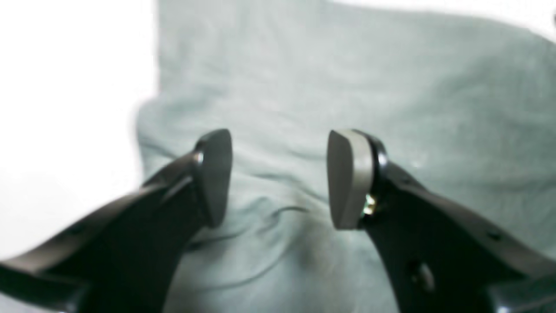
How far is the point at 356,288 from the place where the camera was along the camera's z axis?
0.570 feet

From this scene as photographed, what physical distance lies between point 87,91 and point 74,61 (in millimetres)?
25

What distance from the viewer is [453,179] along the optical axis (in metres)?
0.20

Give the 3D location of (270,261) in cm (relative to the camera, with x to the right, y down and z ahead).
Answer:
(-0.9, 7.5, 17.2)

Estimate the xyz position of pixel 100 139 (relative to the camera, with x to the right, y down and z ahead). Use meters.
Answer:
(-0.132, -0.014, 0.169)

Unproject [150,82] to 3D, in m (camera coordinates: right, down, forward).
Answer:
(-0.100, -0.057, 0.177)

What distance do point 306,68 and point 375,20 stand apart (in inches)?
3.10

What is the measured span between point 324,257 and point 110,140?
17.9cm

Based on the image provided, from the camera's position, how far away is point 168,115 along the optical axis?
0.591ft

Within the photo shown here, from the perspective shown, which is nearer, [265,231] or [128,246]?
[128,246]

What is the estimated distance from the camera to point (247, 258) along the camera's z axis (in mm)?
171

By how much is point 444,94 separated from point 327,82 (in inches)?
4.39

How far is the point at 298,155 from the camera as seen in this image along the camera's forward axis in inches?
7.60

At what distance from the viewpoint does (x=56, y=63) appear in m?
0.17

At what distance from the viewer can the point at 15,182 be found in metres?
0.16

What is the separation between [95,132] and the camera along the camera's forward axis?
169mm

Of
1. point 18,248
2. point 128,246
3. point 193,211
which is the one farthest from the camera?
point 18,248

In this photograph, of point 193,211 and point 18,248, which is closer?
point 193,211

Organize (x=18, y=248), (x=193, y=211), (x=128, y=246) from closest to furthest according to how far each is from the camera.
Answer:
(x=128, y=246) → (x=193, y=211) → (x=18, y=248)

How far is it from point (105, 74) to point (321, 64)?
16.7cm

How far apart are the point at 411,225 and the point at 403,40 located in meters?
0.20

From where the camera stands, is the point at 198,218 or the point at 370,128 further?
the point at 370,128

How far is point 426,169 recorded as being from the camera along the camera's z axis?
0.20m
